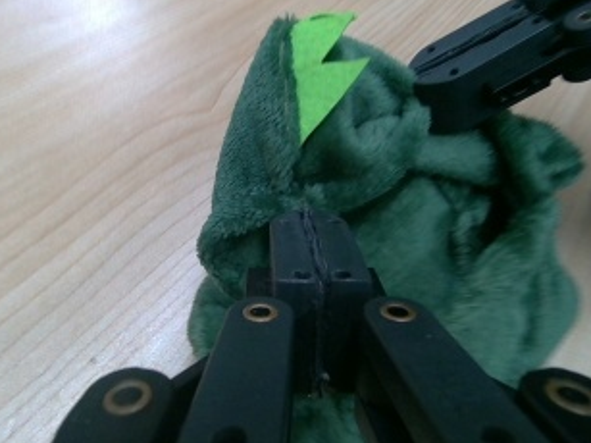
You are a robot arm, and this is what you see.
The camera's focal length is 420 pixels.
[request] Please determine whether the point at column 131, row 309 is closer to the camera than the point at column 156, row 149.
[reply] Yes.
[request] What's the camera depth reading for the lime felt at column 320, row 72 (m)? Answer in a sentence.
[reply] Relative to the camera, the lime felt at column 320, row 72 sits at a depth of 0.107 m.
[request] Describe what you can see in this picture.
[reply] A crumpled, dark green plush item with bright green zigzag trim lies on a light wood-grain surface. A black gripper is in the foreground, with its fingers over the fabric. Another black mechanical part reaches in from the upper right.
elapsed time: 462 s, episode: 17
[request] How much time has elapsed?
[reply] 462 s
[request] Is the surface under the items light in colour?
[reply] Yes, it is a light wood-grain surface.
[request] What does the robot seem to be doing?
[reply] Handling or folding a soft fabric item
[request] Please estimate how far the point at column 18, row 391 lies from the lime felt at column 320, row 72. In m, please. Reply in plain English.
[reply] Straight-line distance, the point at column 18, row 391 to the lime felt at column 320, row 72: 0.151 m.
